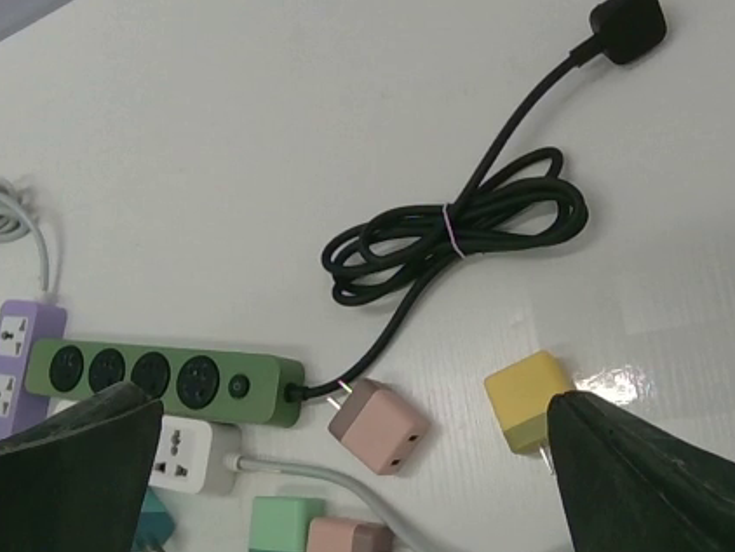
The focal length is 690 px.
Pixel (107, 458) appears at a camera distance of 11.8 centimetres.
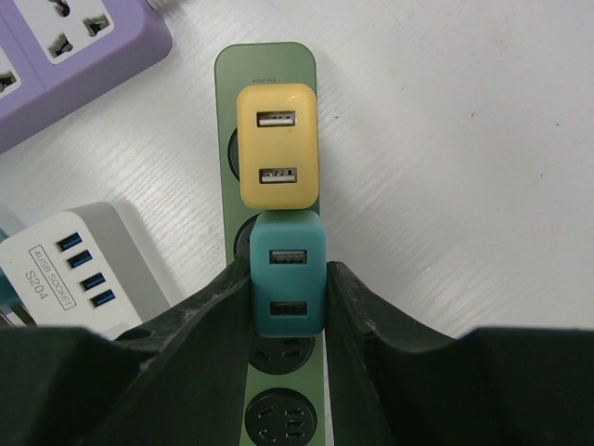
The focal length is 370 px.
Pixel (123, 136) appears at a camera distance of 19.2 centimetres.
